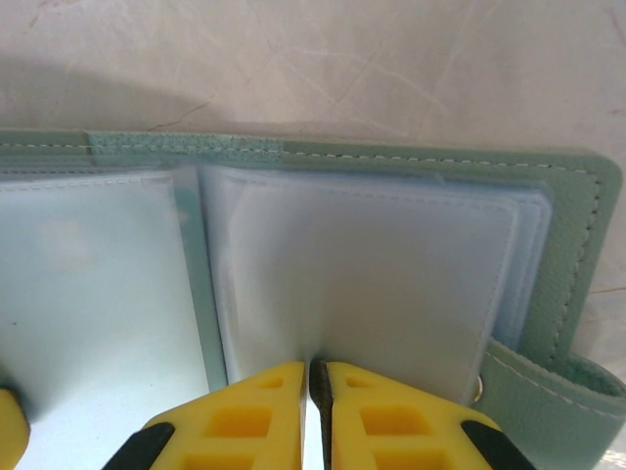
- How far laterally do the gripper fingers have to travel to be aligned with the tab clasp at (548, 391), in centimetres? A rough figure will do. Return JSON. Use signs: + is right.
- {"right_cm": 4}
